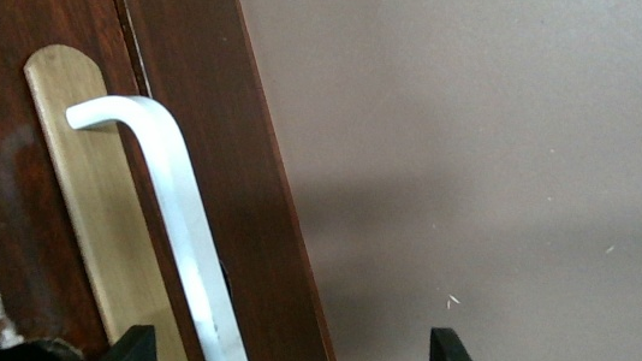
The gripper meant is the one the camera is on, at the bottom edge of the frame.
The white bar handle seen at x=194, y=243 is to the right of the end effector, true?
no
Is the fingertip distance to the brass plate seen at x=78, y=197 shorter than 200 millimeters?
yes
